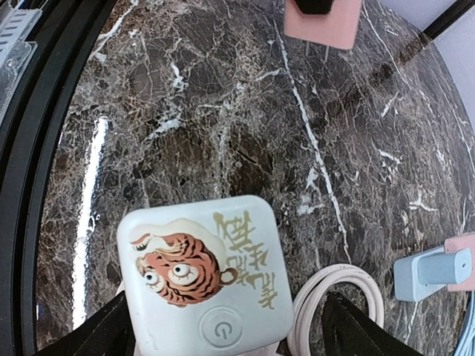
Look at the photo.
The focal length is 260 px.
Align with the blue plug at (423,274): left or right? right
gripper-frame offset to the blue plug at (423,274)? right: 0.175 metres, down: 0.067 metres, forward: 0.059 metres
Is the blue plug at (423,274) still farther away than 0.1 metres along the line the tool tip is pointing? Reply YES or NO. NO
